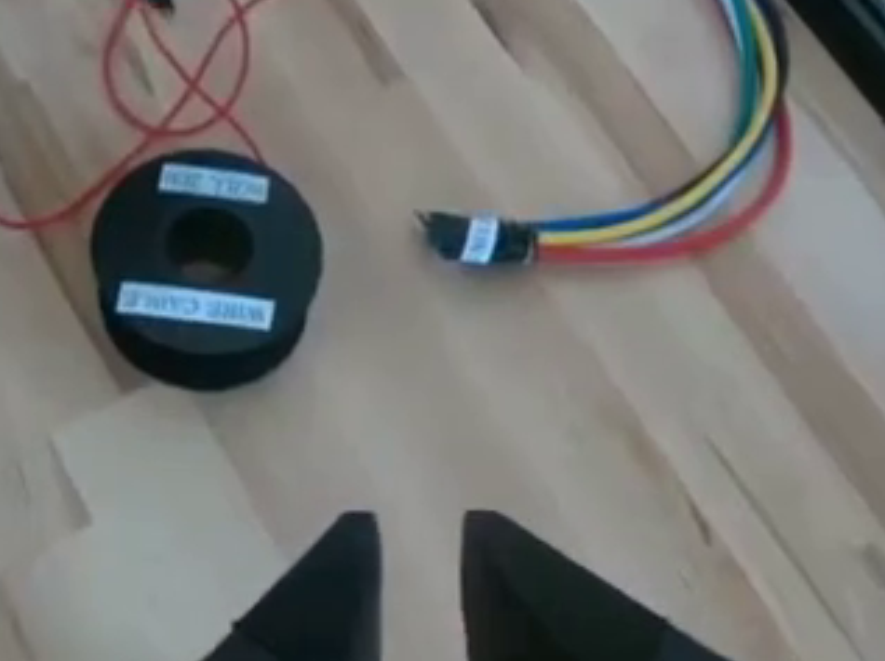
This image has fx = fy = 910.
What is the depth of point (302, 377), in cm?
29.8
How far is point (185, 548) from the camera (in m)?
0.27
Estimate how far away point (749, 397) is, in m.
0.33
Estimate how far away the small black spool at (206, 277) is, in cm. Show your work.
Real span ≈ 7.3 cm
Opposite edges: (206, 152), (206, 389)
Span in the image = 389 - 152 = 237 px
Distance = focal length × real span / span in the image = 910 × 7.3 / 237 = 28.0 cm
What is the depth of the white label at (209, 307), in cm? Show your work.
Real span ≈ 4.5 cm
Opposite edges: (117, 296), (272, 316)
Span in the image = √((272 - 117)² + (316 - 296)²) = 156 px
Distance = focal length × real span / span in the image = 910 × 4.5 / 156 = 26.2 cm
